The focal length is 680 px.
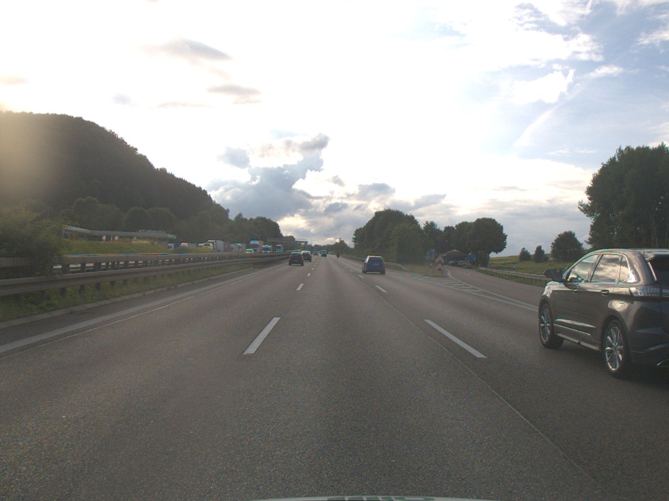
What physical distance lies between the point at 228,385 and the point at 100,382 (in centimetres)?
155

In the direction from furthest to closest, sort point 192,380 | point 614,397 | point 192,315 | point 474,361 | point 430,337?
point 192,315 → point 430,337 → point 474,361 → point 192,380 → point 614,397

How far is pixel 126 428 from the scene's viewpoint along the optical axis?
587 centimetres

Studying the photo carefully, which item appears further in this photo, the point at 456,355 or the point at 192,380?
the point at 456,355

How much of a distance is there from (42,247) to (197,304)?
17.2 ft

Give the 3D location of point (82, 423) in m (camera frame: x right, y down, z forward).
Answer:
(-2.26, 1.48, 6.10)

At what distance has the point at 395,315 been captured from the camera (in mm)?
16918

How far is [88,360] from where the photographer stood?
9488 millimetres

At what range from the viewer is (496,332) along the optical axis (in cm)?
1369

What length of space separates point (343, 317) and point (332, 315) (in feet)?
0.94

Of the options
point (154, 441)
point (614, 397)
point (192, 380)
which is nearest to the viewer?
point (154, 441)

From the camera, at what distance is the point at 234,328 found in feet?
44.7

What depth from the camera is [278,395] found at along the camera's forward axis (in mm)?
7300

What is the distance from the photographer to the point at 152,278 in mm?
26389

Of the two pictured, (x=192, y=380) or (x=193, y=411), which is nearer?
(x=193, y=411)

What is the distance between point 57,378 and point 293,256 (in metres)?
67.9

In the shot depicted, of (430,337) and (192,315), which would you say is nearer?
(430,337)

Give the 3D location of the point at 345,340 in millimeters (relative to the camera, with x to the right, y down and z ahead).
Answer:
(201, 1517, 11884)

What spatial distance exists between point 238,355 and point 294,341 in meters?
1.76

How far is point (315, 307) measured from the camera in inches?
764

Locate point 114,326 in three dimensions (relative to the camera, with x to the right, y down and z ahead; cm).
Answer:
(-446, 147, 1378)

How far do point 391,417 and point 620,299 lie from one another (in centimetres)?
412

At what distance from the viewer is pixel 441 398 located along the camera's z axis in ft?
23.7
